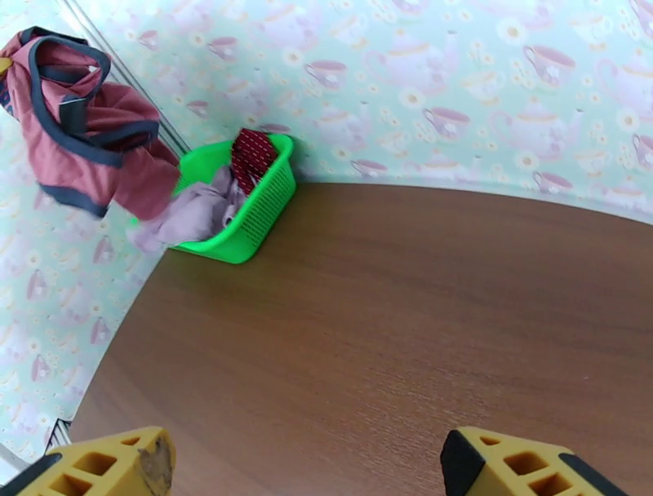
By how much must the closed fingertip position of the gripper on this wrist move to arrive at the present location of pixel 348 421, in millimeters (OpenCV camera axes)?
(32, 116, 263)

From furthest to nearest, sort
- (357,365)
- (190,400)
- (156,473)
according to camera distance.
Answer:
(190,400) > (357,365) > (156,473)

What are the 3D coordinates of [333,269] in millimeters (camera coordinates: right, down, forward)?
(24, -3, 488)

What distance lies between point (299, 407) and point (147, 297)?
17.01 inches

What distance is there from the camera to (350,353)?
0.402 metres

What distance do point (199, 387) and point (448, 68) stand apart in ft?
1.836

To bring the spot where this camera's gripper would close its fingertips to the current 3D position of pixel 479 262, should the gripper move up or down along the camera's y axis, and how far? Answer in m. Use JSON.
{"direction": "up", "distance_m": 0.061}

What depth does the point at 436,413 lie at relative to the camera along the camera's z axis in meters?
0.318

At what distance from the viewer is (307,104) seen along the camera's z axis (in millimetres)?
528

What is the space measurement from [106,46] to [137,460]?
0.858m

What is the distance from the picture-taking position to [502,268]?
378 mm

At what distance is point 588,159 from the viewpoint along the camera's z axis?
1.097 ft

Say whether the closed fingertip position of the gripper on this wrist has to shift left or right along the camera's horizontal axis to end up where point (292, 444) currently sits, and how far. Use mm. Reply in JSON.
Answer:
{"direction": "left", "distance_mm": 30}

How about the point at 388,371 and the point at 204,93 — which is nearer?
the point at 388,371

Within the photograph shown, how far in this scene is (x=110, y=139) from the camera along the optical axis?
0.328 metres

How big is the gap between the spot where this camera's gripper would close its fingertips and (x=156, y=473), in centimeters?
4.9

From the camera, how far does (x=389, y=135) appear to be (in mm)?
507

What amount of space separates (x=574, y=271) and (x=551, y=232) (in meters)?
0.066

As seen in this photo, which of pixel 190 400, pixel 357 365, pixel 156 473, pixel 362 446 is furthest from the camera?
pixel 190 400

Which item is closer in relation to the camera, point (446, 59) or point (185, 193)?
point (446, 59)

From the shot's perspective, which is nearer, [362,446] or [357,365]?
[362,446]

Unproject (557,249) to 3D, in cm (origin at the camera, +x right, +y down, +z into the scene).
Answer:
(30.8, -2.9, 35.5)

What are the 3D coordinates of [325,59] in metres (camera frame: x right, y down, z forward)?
(0.013, -0.313, 0.434)

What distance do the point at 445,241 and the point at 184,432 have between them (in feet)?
1.475

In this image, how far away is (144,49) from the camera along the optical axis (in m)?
0.535

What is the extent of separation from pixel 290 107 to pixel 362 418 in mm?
499

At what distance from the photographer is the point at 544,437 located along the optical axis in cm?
24.9
